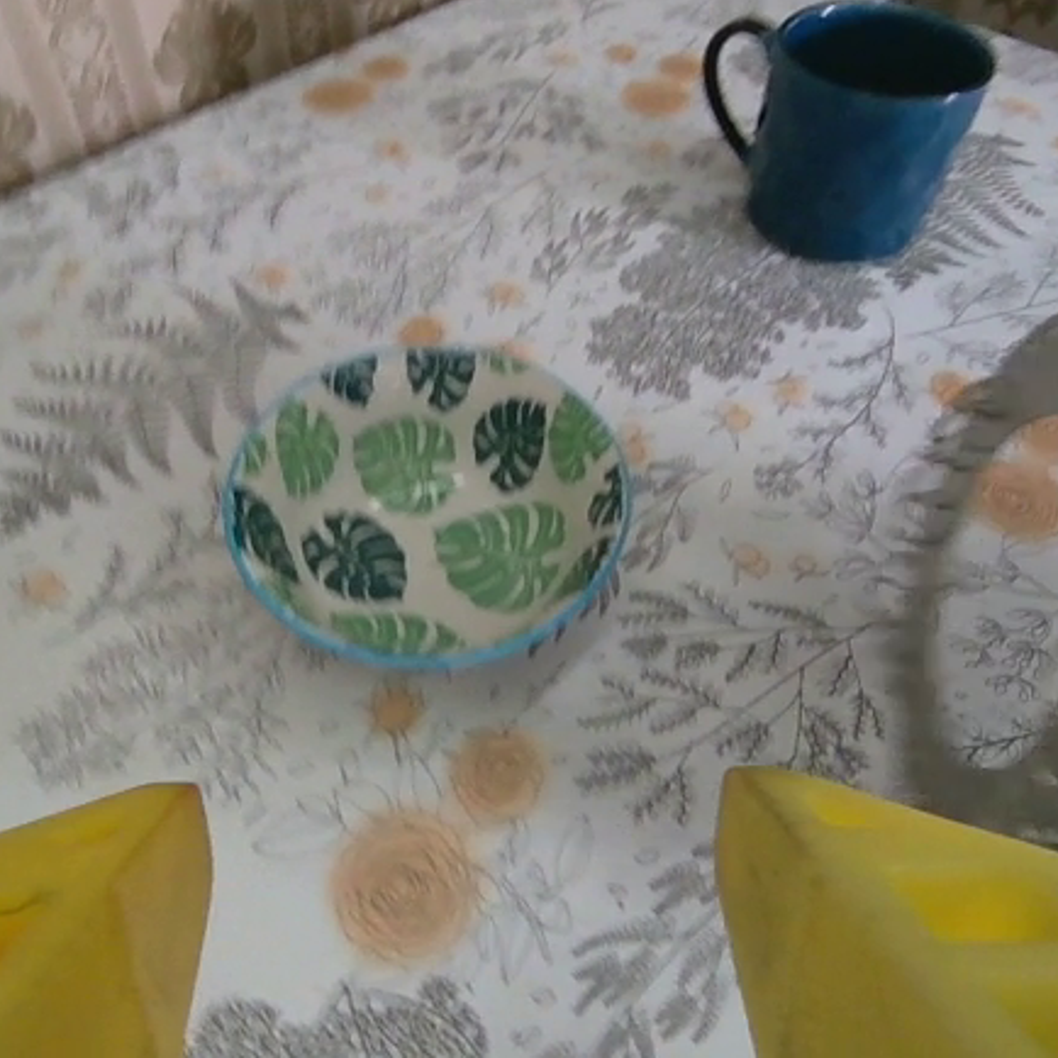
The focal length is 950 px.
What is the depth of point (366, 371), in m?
0.324
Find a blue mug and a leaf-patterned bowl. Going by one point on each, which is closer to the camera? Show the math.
Blue mug: pixel (822, 210), depth: about 41.9 cm
Leaf-patterned bowl: pixel (427, 508), depth: about 33.7 cm
Compare the depths: 33.7 < 41.9
Closer: leaf-patterned bowl
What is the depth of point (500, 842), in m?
0.273
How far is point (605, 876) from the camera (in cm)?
26.6
